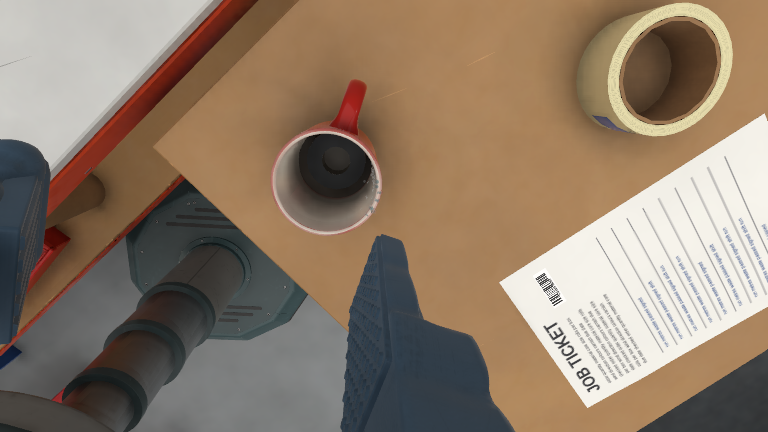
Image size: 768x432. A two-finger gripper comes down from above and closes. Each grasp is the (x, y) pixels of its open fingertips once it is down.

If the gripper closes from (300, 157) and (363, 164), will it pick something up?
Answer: No

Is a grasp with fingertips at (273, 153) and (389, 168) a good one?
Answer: Yes

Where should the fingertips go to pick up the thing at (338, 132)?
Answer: [[275, 152], [382, 197]]

